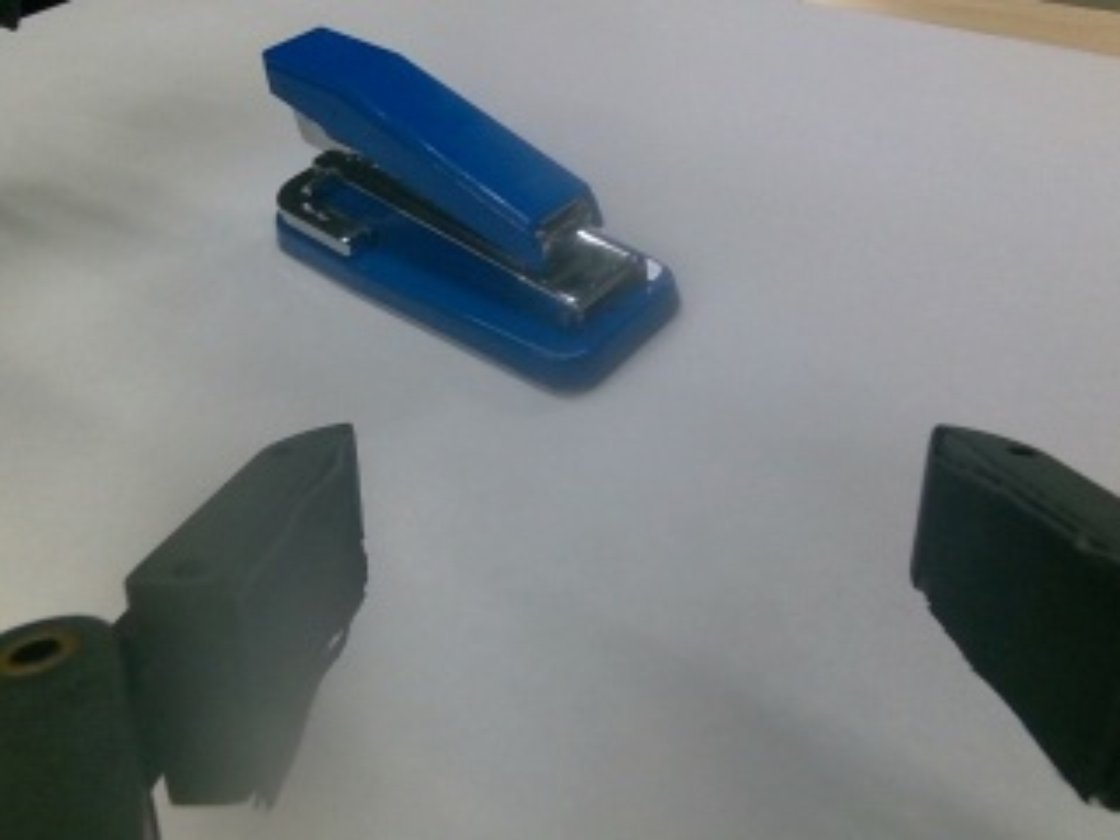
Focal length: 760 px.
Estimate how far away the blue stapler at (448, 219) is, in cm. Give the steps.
Physical size ≈ 5.7 cm
Opposite edges: (397, 310), (501, 127)
Size in pixels = sqrt((501 - 397)^2 + (310 - 127)^2) = 210 px
Distance = focal length * physical size / size in pixels = 760 * 5.7 / 210 = 20.6 cm
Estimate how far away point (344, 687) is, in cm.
14.4
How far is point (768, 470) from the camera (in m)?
0.169
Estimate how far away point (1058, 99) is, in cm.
26.5
